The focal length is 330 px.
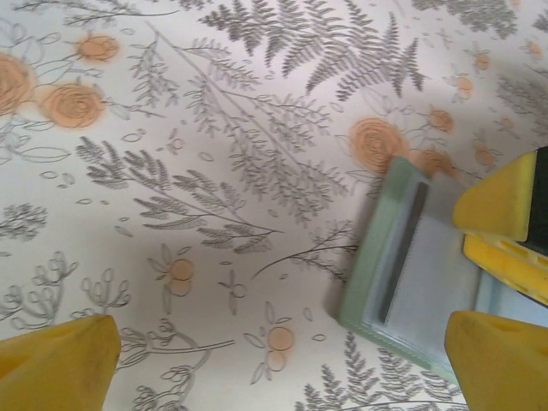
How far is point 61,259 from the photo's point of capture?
0.149 metres

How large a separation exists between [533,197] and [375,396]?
115 millimetres

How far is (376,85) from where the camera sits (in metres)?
0.226

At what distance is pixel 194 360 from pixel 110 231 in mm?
72

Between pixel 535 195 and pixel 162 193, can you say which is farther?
pixel 162 193

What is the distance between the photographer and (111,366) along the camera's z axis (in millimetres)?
91

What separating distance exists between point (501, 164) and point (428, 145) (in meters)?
0.057

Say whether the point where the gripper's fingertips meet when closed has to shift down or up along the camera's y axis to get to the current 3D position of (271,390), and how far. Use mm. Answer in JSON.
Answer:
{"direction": "down", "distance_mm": 51}

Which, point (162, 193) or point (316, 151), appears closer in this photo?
point (162, 193)

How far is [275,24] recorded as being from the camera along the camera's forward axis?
22.3 cm

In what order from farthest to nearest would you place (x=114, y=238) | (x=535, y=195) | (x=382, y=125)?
(x=382, y=125) → (x=114, y=238) → (x=535, y=195)

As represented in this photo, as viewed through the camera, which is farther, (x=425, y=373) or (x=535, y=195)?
(x=425, y=373)

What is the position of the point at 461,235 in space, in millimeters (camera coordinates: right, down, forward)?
(107, 17, 192)

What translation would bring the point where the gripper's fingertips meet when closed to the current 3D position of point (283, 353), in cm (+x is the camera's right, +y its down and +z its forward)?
(0.1, 3.6, 6.5)

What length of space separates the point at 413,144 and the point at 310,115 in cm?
7.1

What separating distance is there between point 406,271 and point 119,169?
0.159 meters

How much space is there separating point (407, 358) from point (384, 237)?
0.062 meters

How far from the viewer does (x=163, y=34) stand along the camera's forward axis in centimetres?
20.0

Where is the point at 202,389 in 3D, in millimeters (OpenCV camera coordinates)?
(-33, 81, 146)

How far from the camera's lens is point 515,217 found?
0.115 meters

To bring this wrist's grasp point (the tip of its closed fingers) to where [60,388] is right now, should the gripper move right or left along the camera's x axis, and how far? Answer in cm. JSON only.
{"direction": "left", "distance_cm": 4.8}

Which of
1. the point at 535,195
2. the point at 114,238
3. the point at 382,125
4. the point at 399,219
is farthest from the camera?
the point at 382,125

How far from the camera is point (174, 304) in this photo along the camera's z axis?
155 mm

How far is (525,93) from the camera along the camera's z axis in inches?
10.20

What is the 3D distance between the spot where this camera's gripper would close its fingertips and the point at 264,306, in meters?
0.072

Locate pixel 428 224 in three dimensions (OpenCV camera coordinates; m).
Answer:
(0.086, 0.011, 0.189)

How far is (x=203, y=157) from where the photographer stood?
0.593 ft
